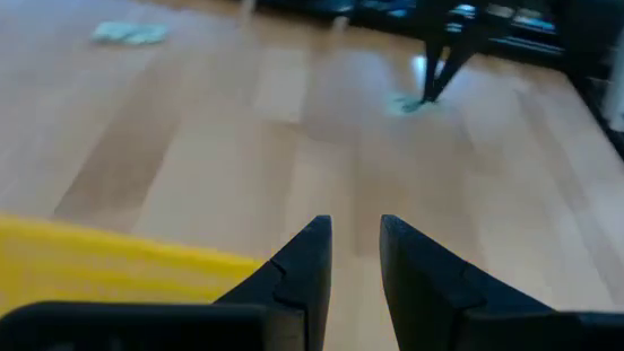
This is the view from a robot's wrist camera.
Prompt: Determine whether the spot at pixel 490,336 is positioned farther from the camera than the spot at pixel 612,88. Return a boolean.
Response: False

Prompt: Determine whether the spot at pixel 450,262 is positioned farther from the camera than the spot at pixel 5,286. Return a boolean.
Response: False

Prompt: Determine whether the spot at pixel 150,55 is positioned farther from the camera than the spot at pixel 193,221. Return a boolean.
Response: True

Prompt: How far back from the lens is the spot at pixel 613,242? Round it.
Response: Around 12 inches.

